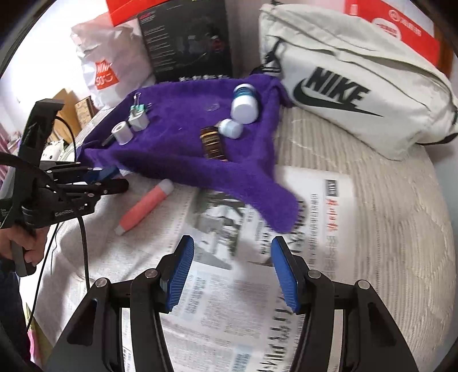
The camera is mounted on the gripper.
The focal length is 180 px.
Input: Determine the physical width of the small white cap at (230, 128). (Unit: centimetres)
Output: 3.1 cm.
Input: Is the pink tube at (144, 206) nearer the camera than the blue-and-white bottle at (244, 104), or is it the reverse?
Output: The pink tube.
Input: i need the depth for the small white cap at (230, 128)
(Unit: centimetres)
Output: 21.1 cm.
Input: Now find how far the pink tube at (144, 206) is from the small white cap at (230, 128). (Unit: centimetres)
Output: 13.9 cm.
